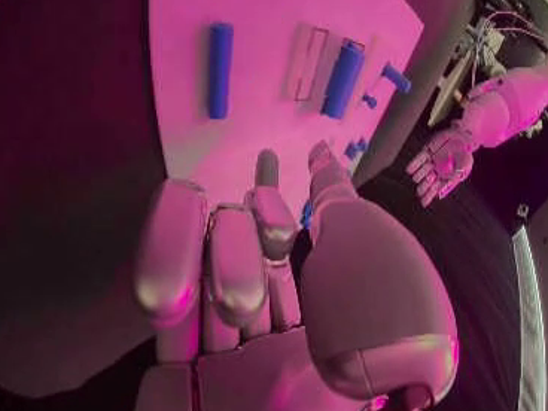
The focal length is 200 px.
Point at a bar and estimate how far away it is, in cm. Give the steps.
Location: (221, 70)
Edge pixels: (218, 118), (221, 23)
Size in the image = sqrt((221 - 218)^2 + (118 - 23)^2) = 95 px
Physical size: about 4.8 cm
Distance = focal length * physical size / size in the image = 200 * 4.8 / 95 = 10.1 cm
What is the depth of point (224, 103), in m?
0.12
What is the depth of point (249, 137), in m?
0.17
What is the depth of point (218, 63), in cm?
9.8
